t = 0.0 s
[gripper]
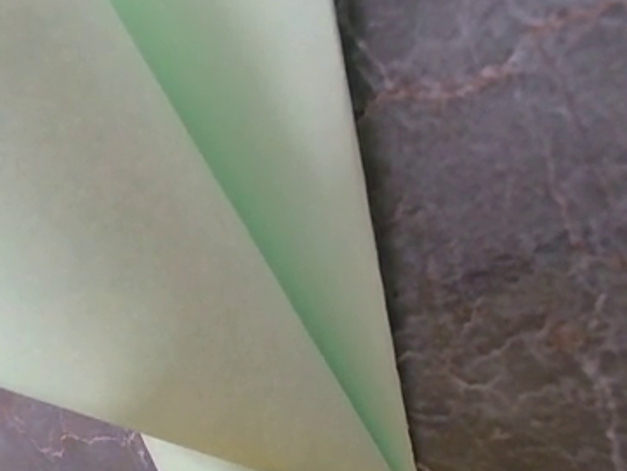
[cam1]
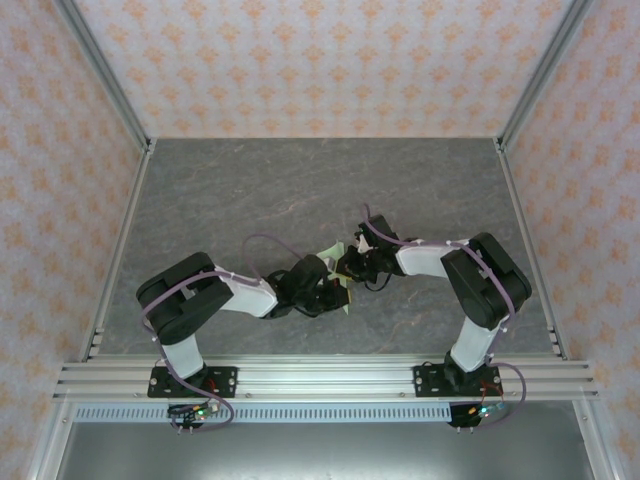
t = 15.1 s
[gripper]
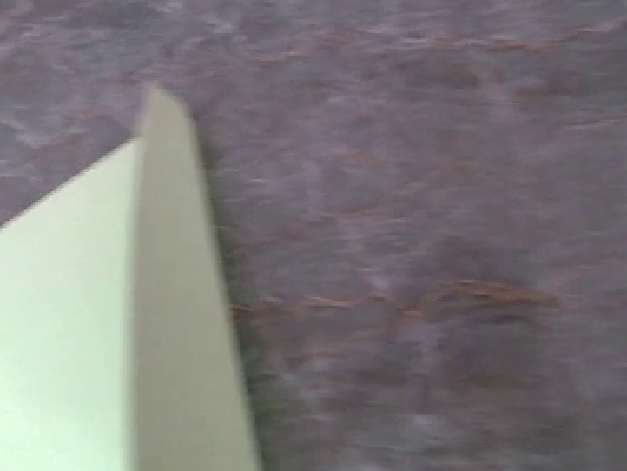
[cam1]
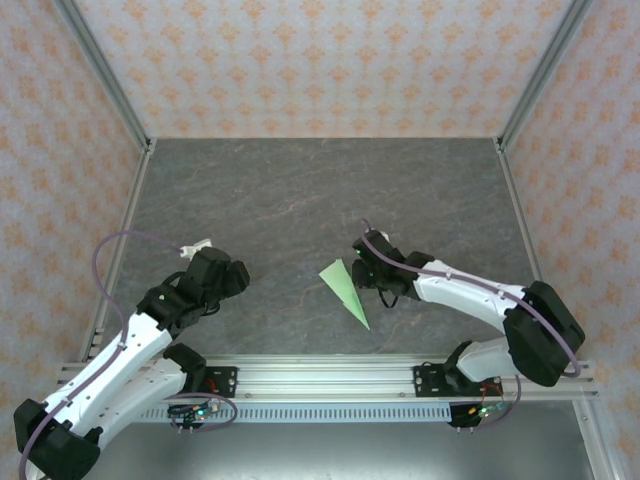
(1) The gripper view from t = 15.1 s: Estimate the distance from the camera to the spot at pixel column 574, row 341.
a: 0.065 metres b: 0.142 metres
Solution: b: 0.142 metres
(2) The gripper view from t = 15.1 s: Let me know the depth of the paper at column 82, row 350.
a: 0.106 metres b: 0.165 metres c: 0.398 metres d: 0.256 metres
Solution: b: 0.165 metres
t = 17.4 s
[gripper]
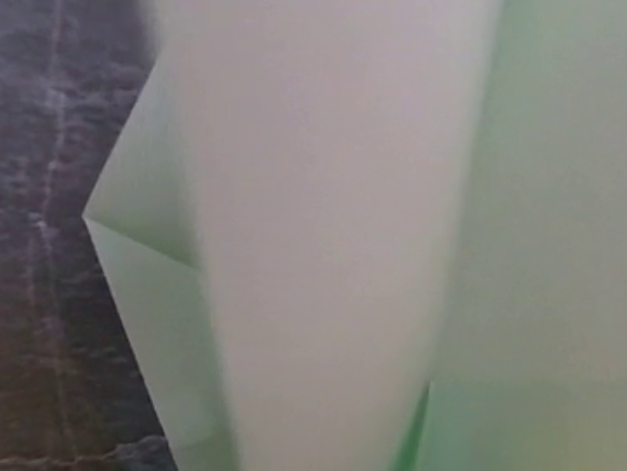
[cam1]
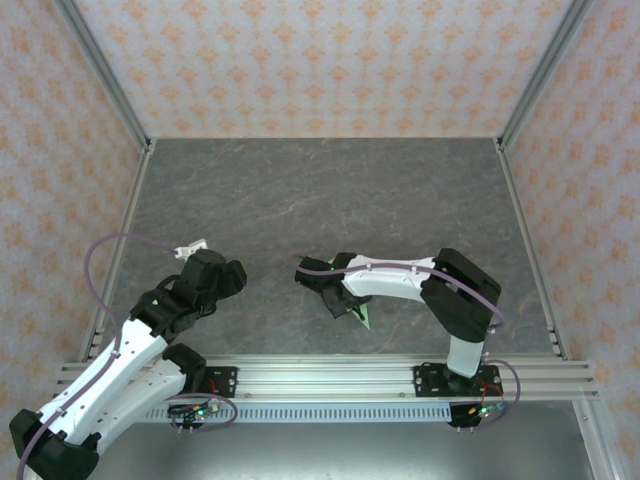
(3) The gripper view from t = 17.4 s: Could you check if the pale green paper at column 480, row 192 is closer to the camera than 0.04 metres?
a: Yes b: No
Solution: b: No
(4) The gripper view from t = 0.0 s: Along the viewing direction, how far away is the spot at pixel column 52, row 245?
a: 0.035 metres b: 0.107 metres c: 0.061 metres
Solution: c: 0.061 metres
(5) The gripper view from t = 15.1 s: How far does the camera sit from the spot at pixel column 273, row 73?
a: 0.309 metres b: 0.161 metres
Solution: b: 0.161 metres
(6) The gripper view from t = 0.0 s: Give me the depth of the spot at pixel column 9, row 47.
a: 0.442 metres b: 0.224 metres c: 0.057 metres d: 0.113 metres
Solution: c: 0.057 metres
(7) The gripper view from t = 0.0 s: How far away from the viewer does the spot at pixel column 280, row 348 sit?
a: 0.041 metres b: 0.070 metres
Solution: b: 0.070 metres
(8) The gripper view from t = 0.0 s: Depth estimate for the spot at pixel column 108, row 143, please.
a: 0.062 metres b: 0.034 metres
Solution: a: 0.062 metres
